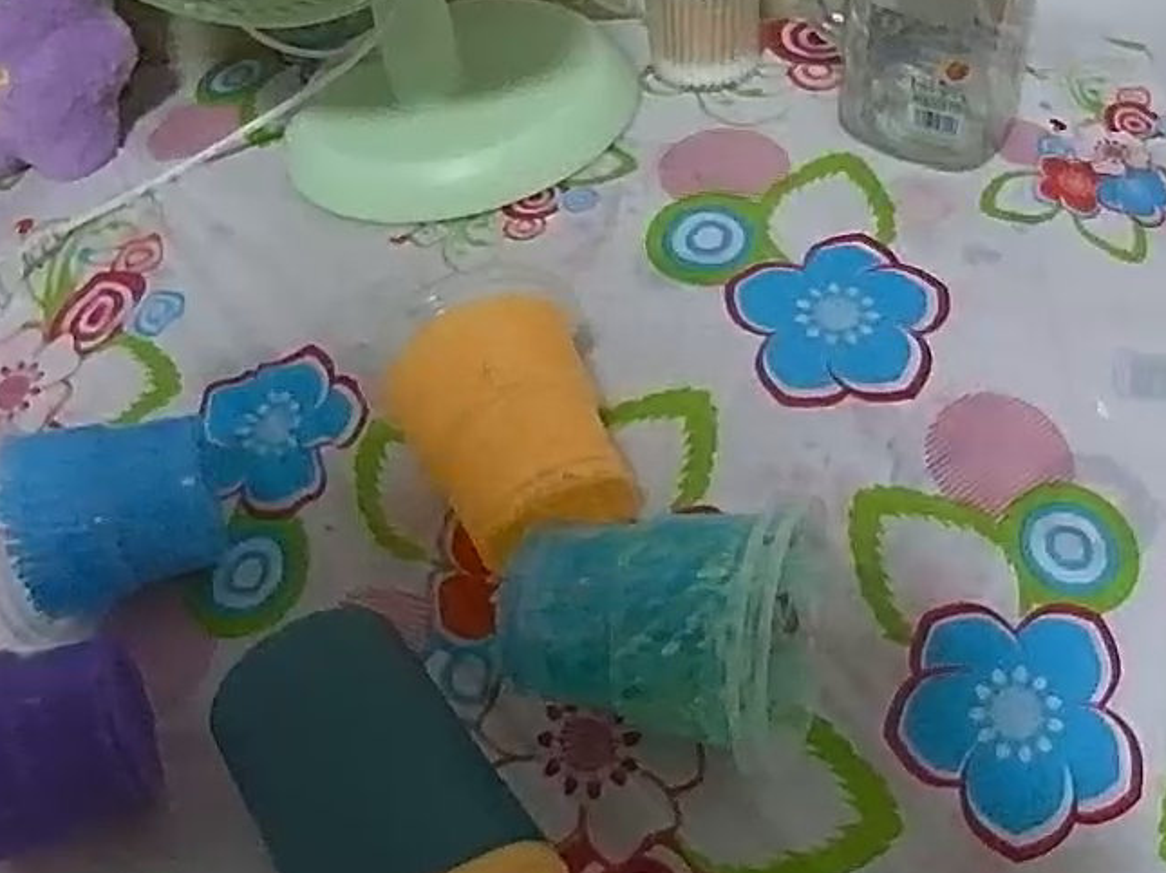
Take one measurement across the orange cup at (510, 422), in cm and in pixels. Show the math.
True size ≈ 6.0 cm
Edges: (421, 457), (594, 390)
Size in pixels = √((594 - 421)² + (457 - 390)²) = 186 px
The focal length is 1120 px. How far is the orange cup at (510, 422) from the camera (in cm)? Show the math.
Depth = focal length × true size / size in pixels = 1120 × 6.0 / 186 = 36.1 cm
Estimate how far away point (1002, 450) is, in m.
0.383
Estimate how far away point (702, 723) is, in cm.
29.1
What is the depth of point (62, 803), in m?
0.295
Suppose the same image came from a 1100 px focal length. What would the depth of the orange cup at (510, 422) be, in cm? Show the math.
Depth = focal length × true size / size in pixels = 1100 × 6.0 / 186 = 35.5 cm
